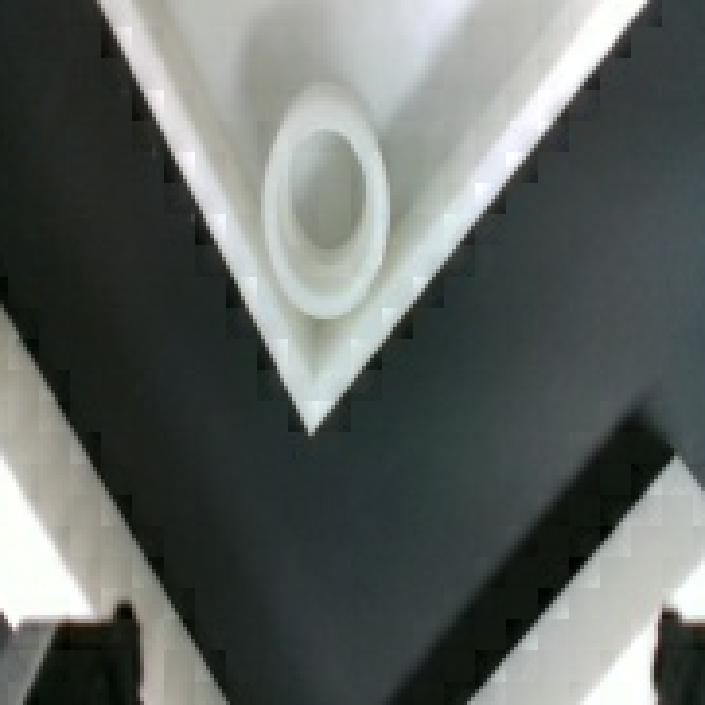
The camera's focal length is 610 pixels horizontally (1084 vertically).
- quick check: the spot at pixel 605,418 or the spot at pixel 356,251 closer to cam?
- The spot at pixel 356,251.
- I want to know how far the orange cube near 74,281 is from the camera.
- Can't see any orange cube.
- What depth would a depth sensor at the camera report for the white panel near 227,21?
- 173 mm.
